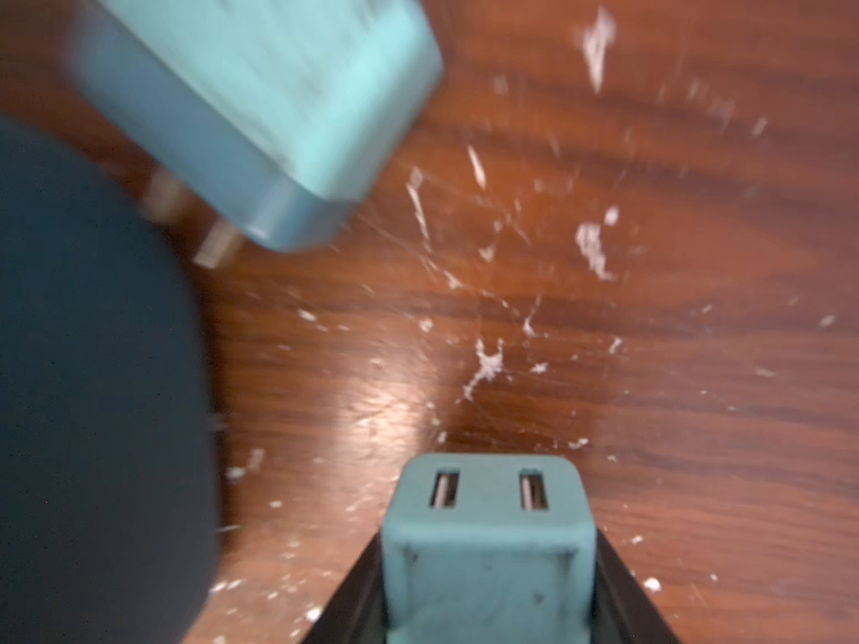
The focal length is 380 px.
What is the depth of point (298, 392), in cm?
10.9
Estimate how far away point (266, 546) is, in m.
0.13
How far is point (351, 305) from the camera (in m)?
0.10
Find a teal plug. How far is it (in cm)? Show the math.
Pixel: (489, 527)
Endpoints: (382, 563), (594, 563)
Apparent span = 594 − 382 = 212 px
True span ≈ 4.0 cm
Depth = focal length × true span / apparent span = 380 × 4.0 / 212 = 7.2 cm
